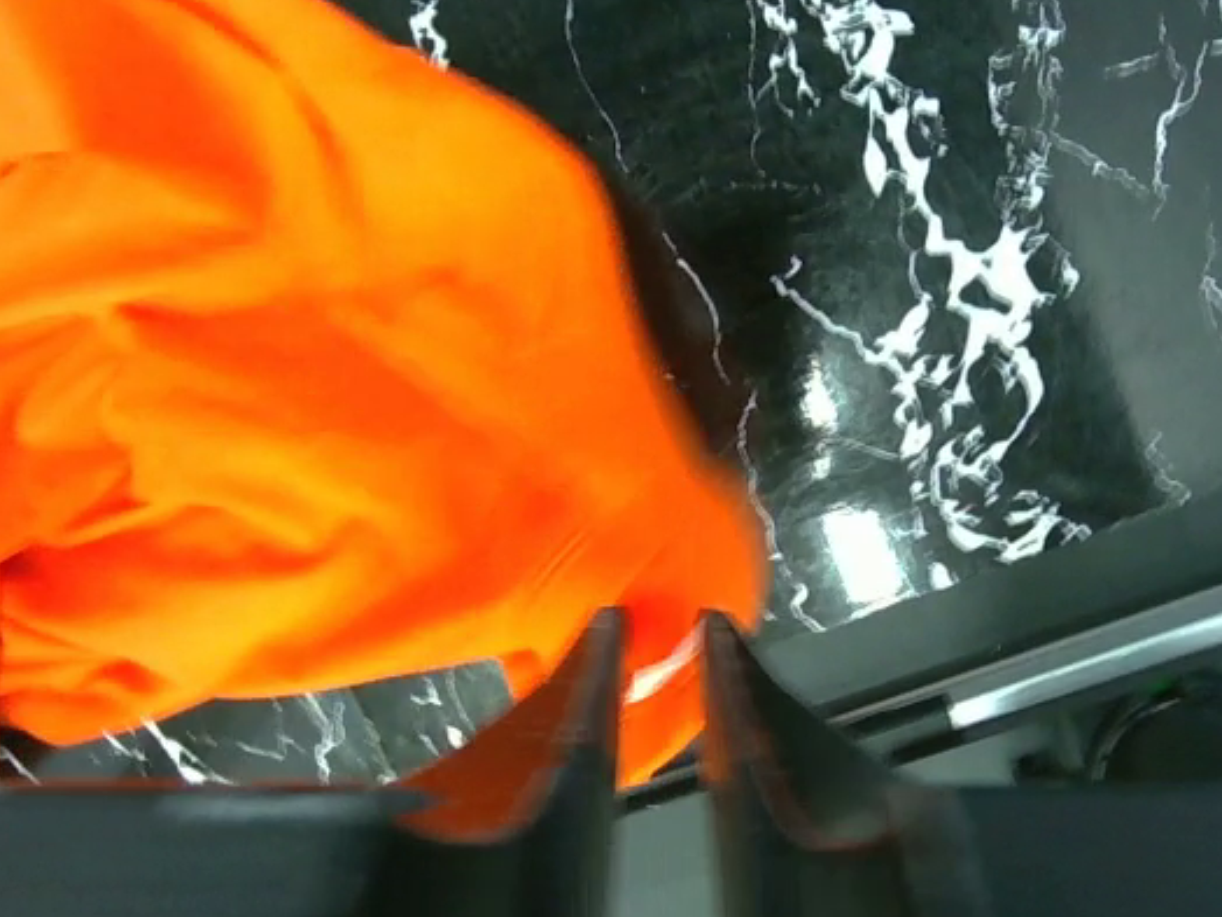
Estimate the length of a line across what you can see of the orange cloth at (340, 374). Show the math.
True span ≈ 21.8 cm
Edge pixels: (340, 15), (340, 684)
Span in the image = 684 − 15 = 669 px
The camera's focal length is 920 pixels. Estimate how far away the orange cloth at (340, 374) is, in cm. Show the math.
Depth = focal length × true span ÷ span in the image = 920 × 21.8 ÷ 669 = 30.0 cm
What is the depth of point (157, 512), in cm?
31.6
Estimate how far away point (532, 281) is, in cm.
29.5
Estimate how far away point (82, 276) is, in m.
0.30
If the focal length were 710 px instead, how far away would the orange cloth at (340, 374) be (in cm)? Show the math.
Depth = focal length × true span ÷ span in the image = 710 × 21.8 ÷ 669 = 23.1 cm
